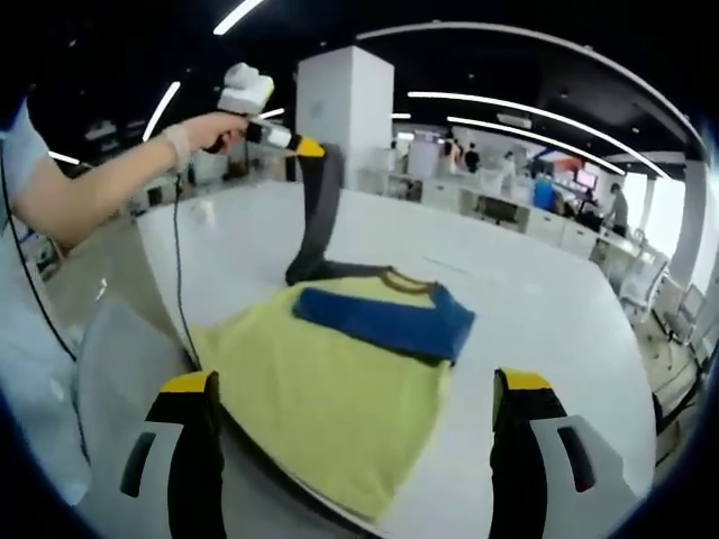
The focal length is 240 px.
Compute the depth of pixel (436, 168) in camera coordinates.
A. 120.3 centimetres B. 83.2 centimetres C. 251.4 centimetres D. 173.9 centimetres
C. 251.4 centimetres
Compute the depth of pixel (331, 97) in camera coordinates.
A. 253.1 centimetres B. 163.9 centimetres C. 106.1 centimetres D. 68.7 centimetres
A. 253.1 centimetres
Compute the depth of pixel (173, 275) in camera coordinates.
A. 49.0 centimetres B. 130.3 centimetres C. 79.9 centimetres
A. 49.0 centimetres
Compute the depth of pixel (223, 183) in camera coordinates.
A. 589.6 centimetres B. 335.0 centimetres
A. 589.6 centimetres
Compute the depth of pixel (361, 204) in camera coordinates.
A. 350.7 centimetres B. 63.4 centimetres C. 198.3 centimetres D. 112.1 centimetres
D. 112.1 centimetres
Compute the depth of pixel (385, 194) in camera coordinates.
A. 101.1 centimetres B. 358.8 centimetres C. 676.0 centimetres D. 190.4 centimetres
B. 358.8 centimetres
